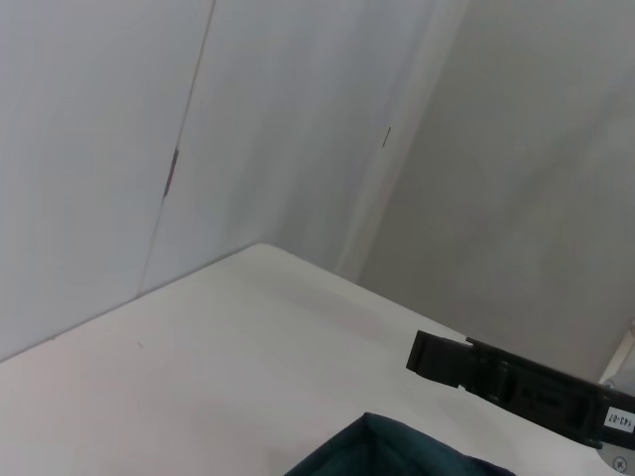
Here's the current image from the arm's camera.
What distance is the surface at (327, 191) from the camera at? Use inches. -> It's roughly 38.4 in from the lens.
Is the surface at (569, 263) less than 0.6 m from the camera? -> no
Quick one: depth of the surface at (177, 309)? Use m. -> The surface at (177, 309) sits about 0.554 m away.
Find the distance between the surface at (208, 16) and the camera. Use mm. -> Roughly 454 mm.
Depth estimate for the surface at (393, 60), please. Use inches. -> 39.0 in from the camera.
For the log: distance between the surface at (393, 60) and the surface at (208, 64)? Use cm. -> Around 57.3 cm, point to point.
